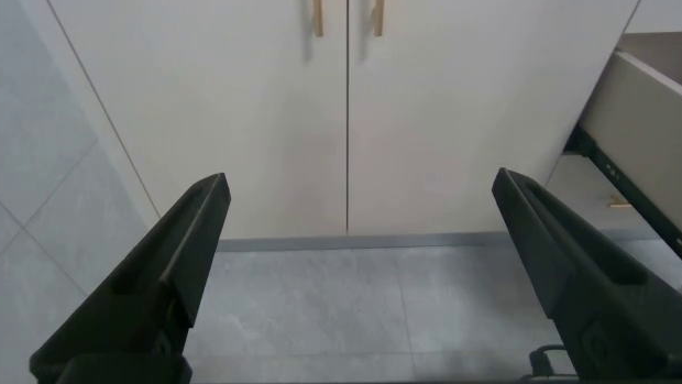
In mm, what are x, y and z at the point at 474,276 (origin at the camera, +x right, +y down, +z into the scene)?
(339, 215, 900)

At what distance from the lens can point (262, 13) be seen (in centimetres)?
49.9

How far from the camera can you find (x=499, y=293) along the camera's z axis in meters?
0.868

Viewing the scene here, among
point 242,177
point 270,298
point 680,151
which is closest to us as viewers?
point 680,151

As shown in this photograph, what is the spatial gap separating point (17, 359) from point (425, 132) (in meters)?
0.688

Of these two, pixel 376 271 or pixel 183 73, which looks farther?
pixel 376 271

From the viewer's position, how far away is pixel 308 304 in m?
0.855

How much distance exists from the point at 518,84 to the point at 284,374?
0.716 meters

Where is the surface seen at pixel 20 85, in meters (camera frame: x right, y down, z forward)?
(-0.421, -0.140, 0.458)

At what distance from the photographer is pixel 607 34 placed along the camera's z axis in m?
0.543

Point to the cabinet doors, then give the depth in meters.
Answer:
(354, 107), 0.611 meters

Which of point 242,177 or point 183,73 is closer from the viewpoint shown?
point 183,73

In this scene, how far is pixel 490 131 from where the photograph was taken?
65.7 cm

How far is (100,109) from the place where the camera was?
58.0 centimetres

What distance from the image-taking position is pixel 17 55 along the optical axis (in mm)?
454

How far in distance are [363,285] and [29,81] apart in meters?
0.739

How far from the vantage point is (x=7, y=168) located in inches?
17.10

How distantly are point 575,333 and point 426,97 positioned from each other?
561 millimetres
